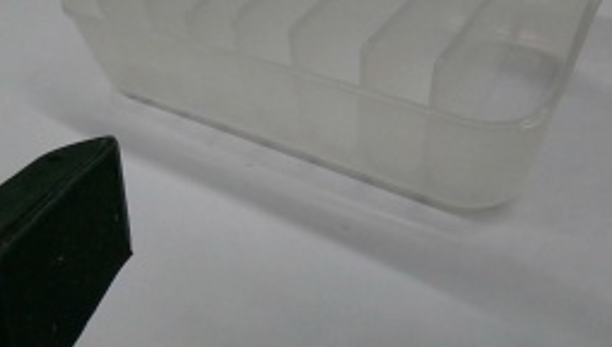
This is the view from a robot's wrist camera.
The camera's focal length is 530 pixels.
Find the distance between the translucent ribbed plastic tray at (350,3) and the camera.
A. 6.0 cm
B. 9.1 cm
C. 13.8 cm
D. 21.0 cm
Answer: D
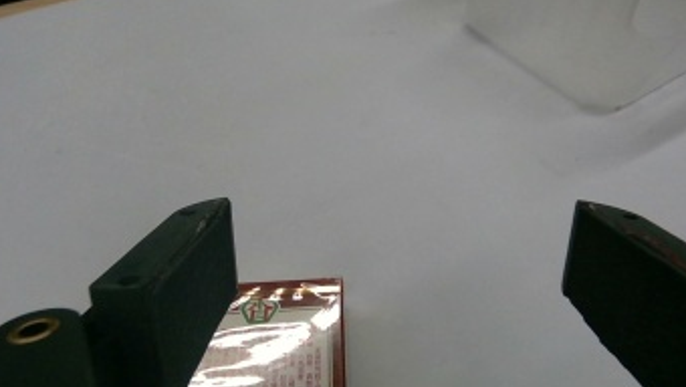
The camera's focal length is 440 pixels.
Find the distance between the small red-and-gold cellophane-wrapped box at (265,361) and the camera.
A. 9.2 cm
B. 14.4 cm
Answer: B
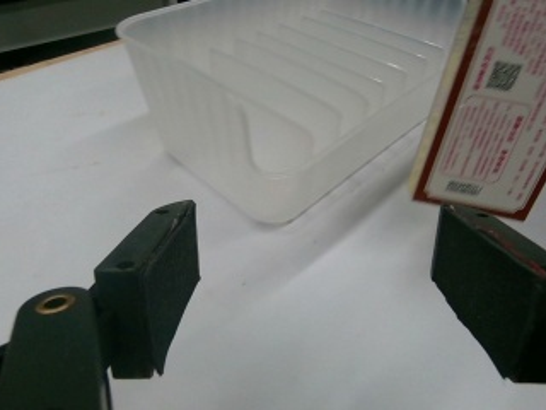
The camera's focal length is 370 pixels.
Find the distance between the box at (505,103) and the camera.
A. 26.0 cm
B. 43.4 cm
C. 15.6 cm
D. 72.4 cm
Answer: C
